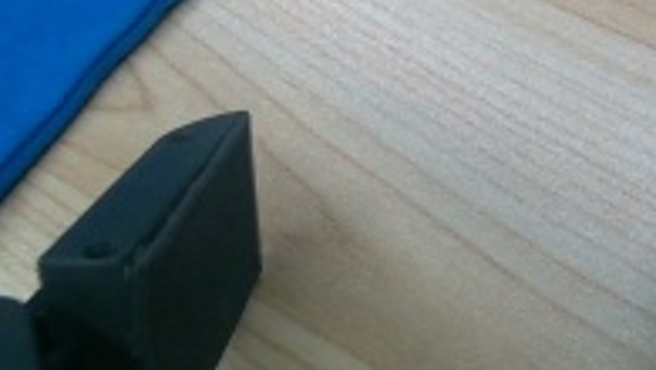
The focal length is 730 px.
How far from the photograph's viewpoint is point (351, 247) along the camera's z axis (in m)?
0.107

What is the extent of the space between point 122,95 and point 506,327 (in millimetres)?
70

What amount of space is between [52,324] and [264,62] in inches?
2.57

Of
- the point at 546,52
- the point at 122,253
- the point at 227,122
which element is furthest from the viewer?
the point at 546,52

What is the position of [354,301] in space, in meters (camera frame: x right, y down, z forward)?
(0.004, 0.016, 0.104)

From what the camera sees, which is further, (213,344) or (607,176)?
(607,176)

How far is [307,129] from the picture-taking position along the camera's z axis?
11.6cm

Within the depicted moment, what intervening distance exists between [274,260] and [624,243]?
0.164 ft

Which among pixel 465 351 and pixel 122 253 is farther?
pixel 465 351

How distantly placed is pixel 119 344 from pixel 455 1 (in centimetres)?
8.2

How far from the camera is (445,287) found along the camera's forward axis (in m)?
0.103

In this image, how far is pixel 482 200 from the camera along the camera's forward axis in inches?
4.21

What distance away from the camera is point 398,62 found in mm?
119

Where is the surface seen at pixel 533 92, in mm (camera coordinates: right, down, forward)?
(33, -15, 113)

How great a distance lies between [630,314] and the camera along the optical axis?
9.7cm

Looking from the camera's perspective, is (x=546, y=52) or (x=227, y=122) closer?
(x=227, y=122)

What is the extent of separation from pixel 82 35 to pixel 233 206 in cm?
5.9

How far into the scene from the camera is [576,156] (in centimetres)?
10.8

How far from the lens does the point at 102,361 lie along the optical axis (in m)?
0.067

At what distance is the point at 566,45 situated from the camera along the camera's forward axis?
0.116 m

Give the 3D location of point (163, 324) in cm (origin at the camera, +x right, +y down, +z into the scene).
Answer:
(-1.4, 1.2, 6.8)

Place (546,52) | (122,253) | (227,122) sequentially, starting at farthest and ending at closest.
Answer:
(546,52)
(227,122)
(122,253)

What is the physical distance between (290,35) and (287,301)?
0.045 meters
